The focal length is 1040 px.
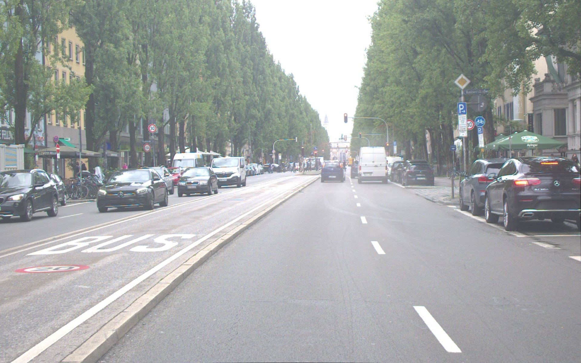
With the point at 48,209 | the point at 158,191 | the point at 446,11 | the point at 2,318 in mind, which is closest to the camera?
the point at 2,318

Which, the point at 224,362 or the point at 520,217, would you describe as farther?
the point at 520,217

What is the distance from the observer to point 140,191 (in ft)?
115

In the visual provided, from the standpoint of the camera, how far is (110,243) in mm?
18354

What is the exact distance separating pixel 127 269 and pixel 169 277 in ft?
3.62

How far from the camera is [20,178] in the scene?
3314 centimetres

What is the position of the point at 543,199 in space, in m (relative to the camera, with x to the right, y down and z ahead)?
(5.26, 0.45, 21.38)

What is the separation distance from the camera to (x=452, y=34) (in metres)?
63.5

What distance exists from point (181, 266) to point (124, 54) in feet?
188

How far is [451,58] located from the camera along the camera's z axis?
70282 millimetres

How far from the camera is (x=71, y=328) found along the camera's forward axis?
896 centimetres

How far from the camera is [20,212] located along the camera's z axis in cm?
3048

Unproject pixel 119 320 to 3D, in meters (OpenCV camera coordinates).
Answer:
(-1.54, 1.29, 9.45)

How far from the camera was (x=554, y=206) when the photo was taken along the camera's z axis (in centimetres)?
2138

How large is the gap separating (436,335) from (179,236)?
37.1 feet

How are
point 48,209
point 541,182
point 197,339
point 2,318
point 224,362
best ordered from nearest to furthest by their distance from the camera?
point 224,362
point 197,339
point 2,318
point 541,182
point 48,209

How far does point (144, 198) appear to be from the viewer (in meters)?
35.0

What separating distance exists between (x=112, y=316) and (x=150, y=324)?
362 mm

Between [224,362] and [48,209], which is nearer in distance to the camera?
[224,362]

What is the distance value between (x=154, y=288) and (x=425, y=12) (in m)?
54.3

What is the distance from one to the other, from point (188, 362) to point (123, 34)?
64.9m

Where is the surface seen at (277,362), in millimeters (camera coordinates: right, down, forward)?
(-83, 1411, 7967)

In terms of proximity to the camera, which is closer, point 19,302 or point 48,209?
point 19,302
